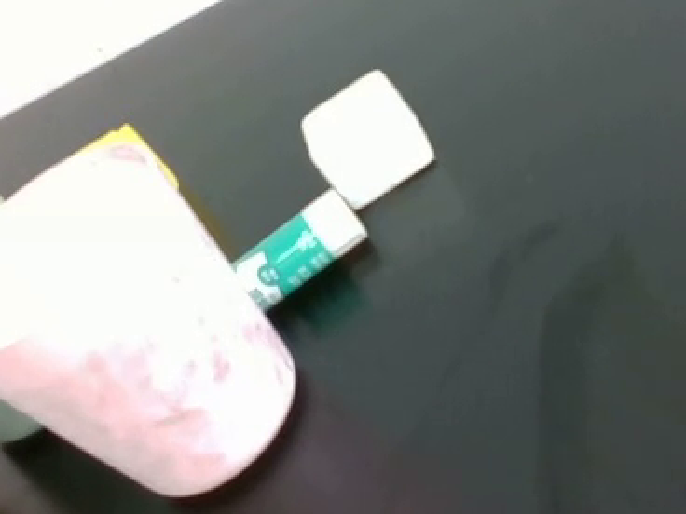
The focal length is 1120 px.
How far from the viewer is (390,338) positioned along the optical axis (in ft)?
0.985

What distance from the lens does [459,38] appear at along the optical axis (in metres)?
0.385

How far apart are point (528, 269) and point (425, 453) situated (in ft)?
0.185

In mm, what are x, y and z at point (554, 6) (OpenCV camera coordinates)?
(69, -82, 365)

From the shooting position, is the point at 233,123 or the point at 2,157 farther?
the point at 2,157

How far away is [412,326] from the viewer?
0.978 feet

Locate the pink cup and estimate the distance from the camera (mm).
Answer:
[123, 328], 257 mm

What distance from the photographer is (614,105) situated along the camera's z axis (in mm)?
314

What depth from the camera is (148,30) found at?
0.614 m

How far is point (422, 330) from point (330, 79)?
15.4cm

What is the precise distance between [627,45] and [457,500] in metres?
0.152

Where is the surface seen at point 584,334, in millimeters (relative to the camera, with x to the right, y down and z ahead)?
(57, 18, 263)

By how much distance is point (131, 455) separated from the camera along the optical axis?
0.286 m

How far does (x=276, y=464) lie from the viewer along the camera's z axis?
29.2 cm

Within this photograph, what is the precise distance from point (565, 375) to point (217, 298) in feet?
0.283

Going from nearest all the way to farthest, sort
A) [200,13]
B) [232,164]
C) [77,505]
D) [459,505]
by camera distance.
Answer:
[459,505] < [77,505] < [232,164] < [200,13]

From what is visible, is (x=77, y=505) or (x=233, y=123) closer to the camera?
(x=77, y=505)

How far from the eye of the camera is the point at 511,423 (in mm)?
257

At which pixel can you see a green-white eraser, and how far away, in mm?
(301, 248), 332 mm
